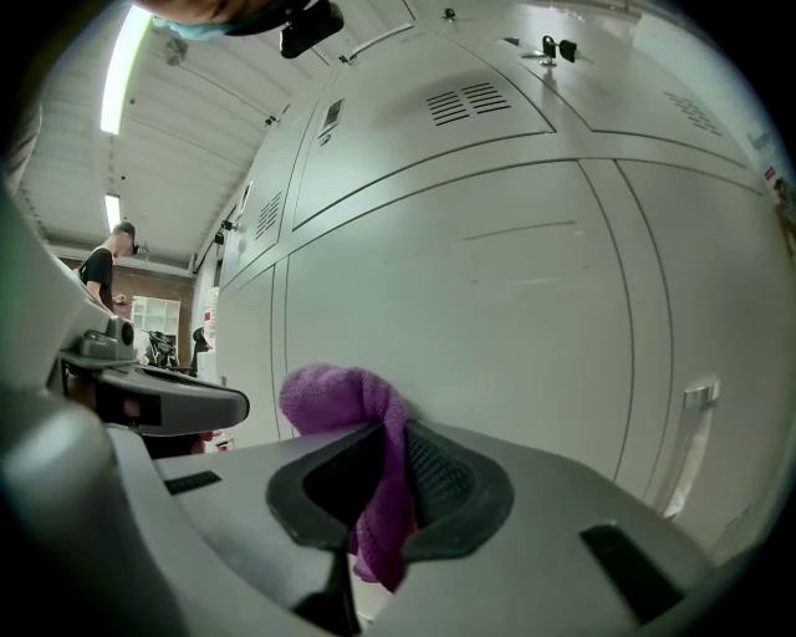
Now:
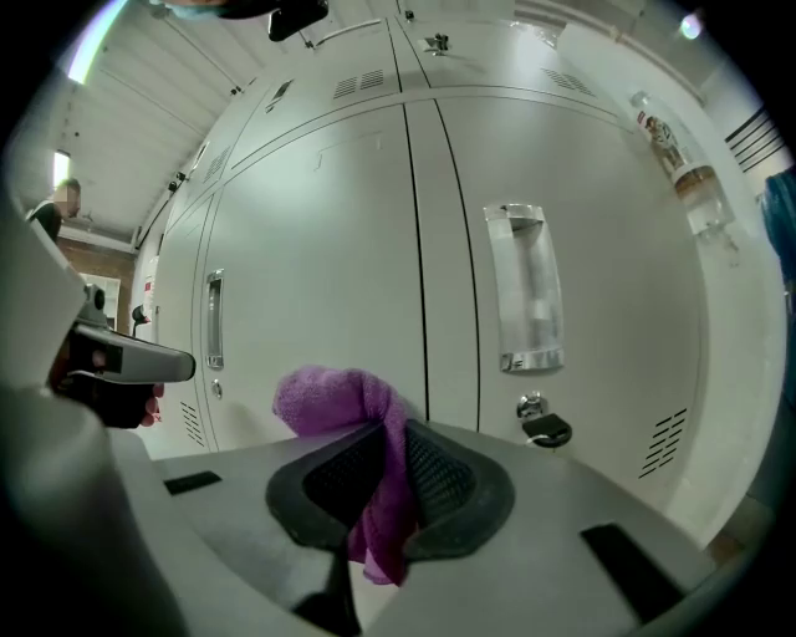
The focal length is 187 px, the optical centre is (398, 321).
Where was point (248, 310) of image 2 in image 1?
hidden
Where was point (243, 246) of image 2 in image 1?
hidden
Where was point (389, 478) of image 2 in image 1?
on the gripper
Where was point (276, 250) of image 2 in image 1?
hidden
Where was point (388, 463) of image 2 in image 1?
on the gripper
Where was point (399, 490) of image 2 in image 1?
on the gripper
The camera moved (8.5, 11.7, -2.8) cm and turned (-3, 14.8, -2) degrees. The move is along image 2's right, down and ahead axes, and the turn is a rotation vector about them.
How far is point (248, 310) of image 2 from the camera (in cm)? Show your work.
Match in image 1: hidden, so can't triangulate
Estimated depth ~ 14.0 cm
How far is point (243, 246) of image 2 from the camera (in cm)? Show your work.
Match in image 1: hidden, so can't triangulate
Estimated depth ~ 14.5 cm
